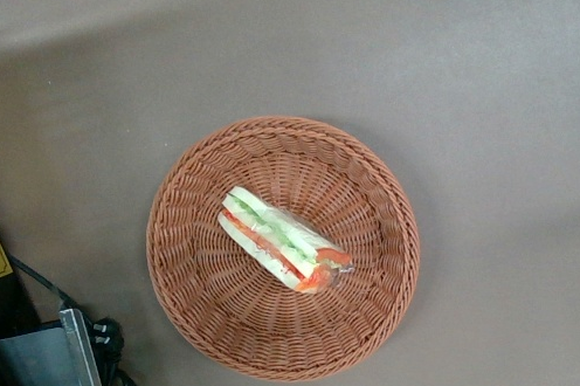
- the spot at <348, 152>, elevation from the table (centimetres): 5.9
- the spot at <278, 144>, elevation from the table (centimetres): 3.0
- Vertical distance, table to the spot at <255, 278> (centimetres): 1.6
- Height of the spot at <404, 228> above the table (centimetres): 5.8
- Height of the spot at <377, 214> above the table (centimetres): 1.8
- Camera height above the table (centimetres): 52.6
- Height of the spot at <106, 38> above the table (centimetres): 0.0
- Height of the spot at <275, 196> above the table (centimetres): 1.8
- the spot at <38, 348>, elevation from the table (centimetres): 6.5
